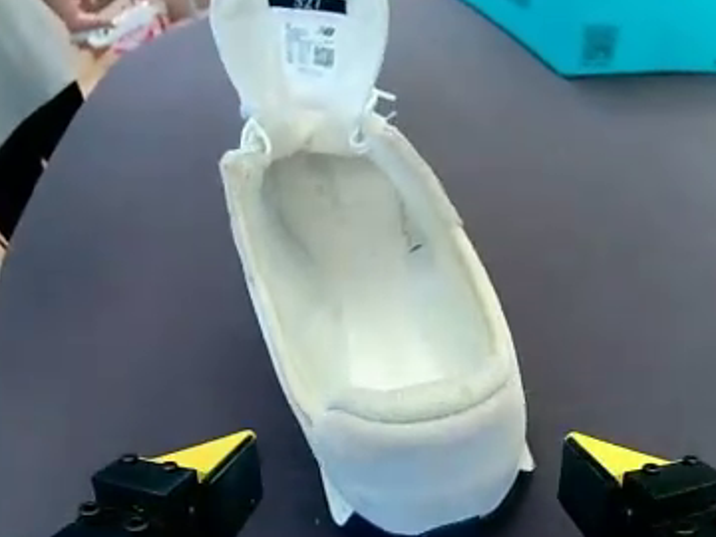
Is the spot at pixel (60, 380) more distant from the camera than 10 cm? yes
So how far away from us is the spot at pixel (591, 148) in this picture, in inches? around 11.0 in
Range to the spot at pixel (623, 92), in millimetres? around 325 mm
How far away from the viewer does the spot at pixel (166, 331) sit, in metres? around 0.249 m
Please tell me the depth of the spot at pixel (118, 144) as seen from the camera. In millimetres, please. around 432 mm
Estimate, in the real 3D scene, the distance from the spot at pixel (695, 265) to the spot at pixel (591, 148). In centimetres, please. around 12.5 cm
